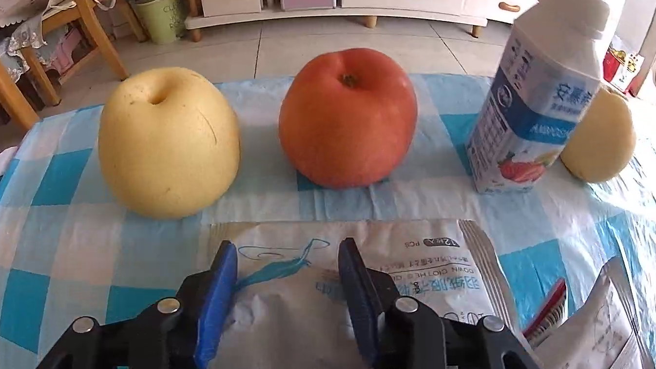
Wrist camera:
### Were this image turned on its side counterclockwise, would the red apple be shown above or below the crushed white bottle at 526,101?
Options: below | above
below

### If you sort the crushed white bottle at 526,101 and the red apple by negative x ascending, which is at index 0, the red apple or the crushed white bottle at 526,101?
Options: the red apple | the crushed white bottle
the crushed white bottle

